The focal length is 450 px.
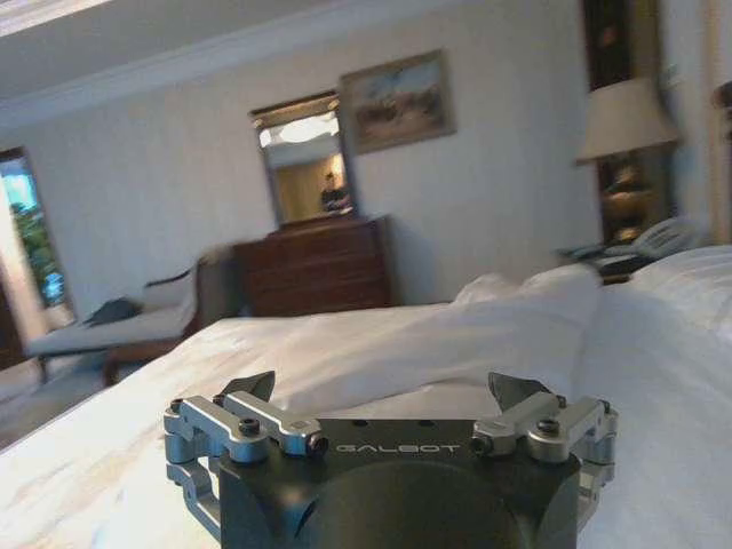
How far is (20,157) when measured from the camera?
4.078 m

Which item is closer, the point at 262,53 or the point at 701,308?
the point at 701,308

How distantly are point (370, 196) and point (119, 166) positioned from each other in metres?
2.239

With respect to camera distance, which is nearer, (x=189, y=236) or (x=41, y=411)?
(x=41, y=411)

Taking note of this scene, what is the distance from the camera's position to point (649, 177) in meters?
2.054

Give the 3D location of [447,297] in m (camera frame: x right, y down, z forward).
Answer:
(0.681, 0.165, 3.530)

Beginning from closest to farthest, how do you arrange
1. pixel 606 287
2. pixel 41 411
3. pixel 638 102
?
1. pixel 606 287
2. pixel 638 102
3. pixel 41 411

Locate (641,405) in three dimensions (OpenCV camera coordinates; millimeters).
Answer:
(517, 238, 819)

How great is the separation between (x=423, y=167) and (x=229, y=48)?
1790 mm

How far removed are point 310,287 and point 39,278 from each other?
3.785 meters

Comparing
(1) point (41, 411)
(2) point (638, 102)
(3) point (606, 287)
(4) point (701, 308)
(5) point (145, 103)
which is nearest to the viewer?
(4) point (701, 308)

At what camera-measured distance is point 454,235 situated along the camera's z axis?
3.451 meters

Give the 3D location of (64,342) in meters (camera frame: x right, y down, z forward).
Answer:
(-2.375, 0.527, 3.554)

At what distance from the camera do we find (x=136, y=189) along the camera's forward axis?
3910mm

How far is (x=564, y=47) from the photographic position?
302.7 cm

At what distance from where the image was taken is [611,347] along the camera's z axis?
1086mm

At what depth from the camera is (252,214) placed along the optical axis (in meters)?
3.744

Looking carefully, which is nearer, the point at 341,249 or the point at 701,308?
the point at 701,308

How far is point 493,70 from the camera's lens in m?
3.150

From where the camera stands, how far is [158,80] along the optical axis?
3655 millimetres

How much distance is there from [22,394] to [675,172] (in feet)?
14.984

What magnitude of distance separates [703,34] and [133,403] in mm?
2305

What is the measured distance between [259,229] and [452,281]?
5.406ft
